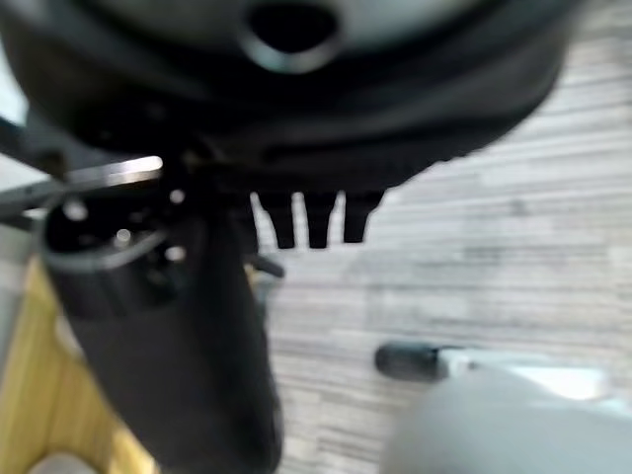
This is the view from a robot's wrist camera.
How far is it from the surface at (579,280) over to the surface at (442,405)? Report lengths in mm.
approximately 458 mm
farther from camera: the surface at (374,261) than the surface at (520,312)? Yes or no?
yes
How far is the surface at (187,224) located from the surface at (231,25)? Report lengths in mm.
approximately 38 mm
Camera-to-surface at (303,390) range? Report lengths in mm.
approximately 599 mm
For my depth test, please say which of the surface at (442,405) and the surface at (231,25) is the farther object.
the surface at (442,405)
